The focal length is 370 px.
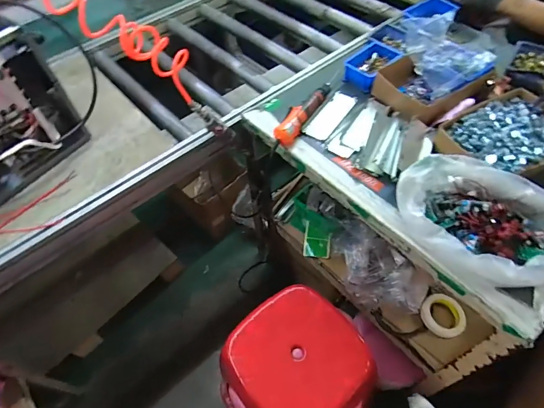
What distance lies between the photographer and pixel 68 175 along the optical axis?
87.7cm

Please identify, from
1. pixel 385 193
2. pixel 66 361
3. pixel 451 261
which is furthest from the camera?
pixel 66 361

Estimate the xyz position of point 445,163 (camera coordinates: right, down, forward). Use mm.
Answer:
(344, -80, 737)

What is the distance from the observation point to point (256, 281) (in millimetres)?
1502

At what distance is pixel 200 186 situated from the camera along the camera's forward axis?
1676 mm

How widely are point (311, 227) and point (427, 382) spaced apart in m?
0.53

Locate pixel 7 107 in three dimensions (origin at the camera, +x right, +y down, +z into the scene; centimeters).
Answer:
(-58.5, -21.3, 78.7)

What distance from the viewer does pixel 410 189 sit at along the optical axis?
744 millimetres

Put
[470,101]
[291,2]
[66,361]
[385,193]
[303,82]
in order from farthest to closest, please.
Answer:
[291,2] → [66,361] → [303,82] → [470,101] → [385,193]

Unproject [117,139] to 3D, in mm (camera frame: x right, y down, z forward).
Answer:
(-404, -169, 942)

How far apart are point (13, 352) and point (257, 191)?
3.107 ft

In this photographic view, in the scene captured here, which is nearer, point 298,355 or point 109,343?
point 298,355

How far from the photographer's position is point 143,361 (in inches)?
52.29

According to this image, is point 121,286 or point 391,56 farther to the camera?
point 121,286

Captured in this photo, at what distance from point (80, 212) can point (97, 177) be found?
98 millimetres

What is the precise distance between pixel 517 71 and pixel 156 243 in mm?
1293

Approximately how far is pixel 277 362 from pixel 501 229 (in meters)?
0.53

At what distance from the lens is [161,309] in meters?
1.41

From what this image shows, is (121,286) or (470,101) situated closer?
(470,101)

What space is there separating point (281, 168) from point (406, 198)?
54.2 cm

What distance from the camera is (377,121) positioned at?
0.90 meters

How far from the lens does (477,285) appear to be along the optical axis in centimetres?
66.9

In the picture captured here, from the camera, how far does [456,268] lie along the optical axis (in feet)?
2.24
